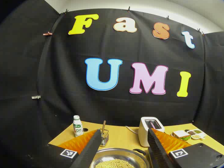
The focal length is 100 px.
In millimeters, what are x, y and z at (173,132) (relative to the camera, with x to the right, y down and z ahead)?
(426, 400, 511)

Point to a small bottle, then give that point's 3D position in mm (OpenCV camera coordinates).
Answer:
(78,125), at (-220, 289, 531)

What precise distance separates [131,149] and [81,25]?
3.998 feet

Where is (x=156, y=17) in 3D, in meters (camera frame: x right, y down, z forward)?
(0.441, -0.819, 0.735)

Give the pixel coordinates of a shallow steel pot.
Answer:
(118,166)

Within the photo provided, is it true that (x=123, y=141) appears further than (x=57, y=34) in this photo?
No

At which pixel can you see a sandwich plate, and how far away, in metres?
(181,134), 0.443 metres

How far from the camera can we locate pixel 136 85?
781 mm

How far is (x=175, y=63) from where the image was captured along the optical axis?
2.429 feet

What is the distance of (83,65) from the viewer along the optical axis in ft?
2.629

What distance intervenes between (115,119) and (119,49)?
69.6cm

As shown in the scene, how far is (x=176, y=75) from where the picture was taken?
743 mm

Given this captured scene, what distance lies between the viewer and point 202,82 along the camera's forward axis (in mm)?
692

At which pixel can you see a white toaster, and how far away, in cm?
(143, 133), 49.2 cm

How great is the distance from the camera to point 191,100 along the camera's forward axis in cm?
70.7

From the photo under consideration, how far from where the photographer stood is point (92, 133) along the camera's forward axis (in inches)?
4.72

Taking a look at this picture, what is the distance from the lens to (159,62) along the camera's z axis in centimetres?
75.6

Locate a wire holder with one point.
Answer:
(104,137)

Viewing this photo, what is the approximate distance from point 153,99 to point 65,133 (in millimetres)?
768

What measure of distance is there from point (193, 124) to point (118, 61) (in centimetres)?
104.5

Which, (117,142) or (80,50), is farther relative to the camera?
(80,50)
